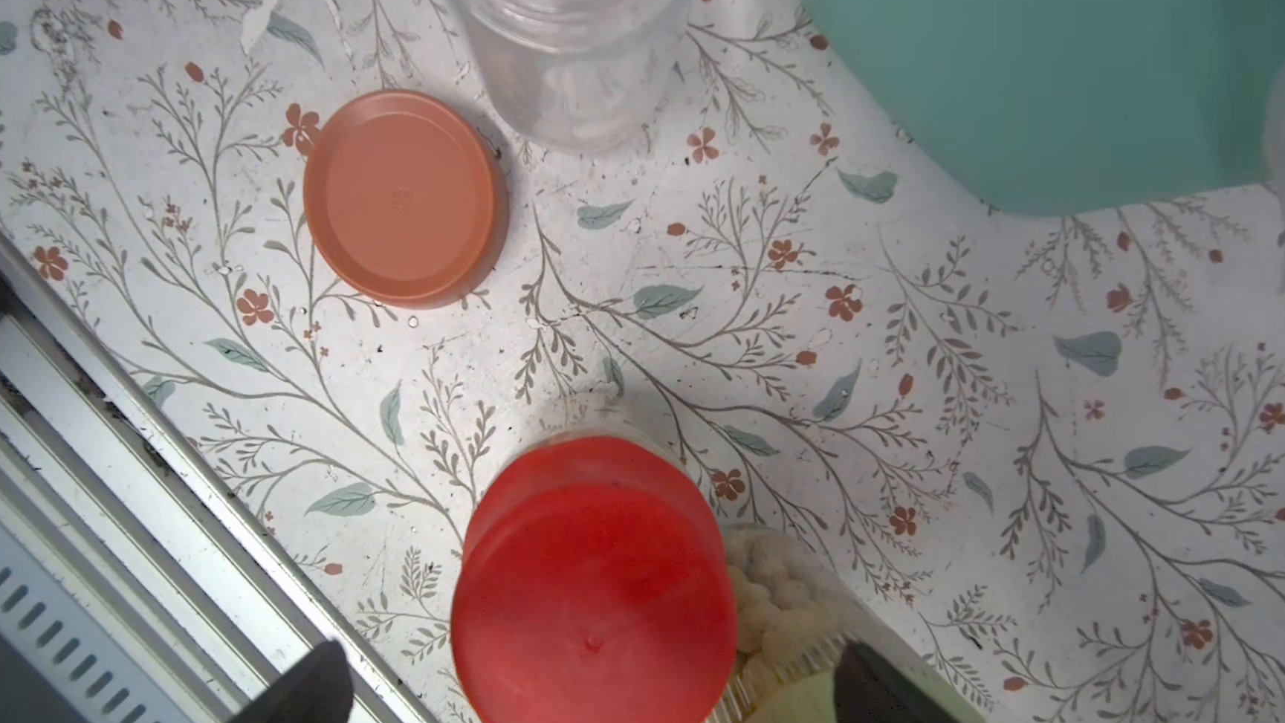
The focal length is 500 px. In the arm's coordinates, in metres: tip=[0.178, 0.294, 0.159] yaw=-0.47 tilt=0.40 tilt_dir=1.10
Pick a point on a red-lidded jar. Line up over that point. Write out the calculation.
Red-lidded jar: at (592, 608)
Where the gripper would land: (597, 638)
Gap right in the picture ≈ -0.001 m
Gap up in the picture ≈ 0.006 m
Picture right, in the arm's axes = (cos(yaw), sin(yaw)) = (cos(-0.47), sin(-0.47)) = (0.892, -0.453)
Picture up, in the arm's axes = (-sin(yaw), cos(yaw)) = (0.453, 0.892)
Move = gap right × picture right + gap up × picture up = -0.001 × (0.892, -0.453) + 0.006 × (0.453, 0.892) = (0.002, 0.006) m
Target = tip + move = (0.178, 0.294) + (0.002, 0.006) = (0.180, 0.300) m
Length of the move = √(0.002² + 0.006²) = 0.006 m
Lined up before the move (within 0.02 m)? 0.006 < 0.02, so yes
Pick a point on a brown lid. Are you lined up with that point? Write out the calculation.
Brown lid: at (403, 184)
Where the gripper would land: (597, 638)
Gap right in the picture ≈ -0.082 m
Gap up in the picture ≈ 0.122 m
Picture right, in the arm's axes = (cos(yaw), sin(yaw)) = (cos(-0.47), sin(-0.47)) = (0.892, -0.453)
Picture up, in the arm's axes = (-sin(yaw), cos(yaw)) = (0.453, 0.892)
Move = gap right × picture right + gap up × picture up = -0.082 × (0.892, -0.453) + 0.122 × (0.453, 0.892) = (-0.018, 0.146) m
Target = tip + move = (0.178, 0.294) + (-0.018, 0.146) = (0.160, 0.440) m
Length of the move = √((-0.018)² + 0.146²) = 0.147 m
Lined up (within 0.02 m)? 0.147 ≥ 0.02, so no
